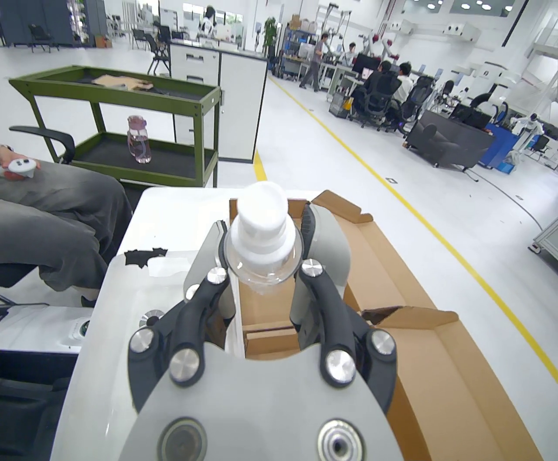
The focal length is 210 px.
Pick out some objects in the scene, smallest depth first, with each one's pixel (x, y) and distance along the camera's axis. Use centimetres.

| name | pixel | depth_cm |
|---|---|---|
| brown cardboard box | [448, 404] | 29.1 |
| brown cardboard piece | [461, 410] | 29.4 |
| pink transparent water bottle | [138, 144] | 99.8 |
| green utility cart | [171, 164] | 106.5 |
| white cabinet | [241, 77] | 164.3 |
| black office chair | [408, 111] | 373.2 |
| black computer monitor | [362, 61] | 376.0 |
| black office chair | [372, 110] | 380.9 |
| brown cardboard box | [295, 23] | 531.1 |
| green potted plant | [270, 25] | 534.1 |

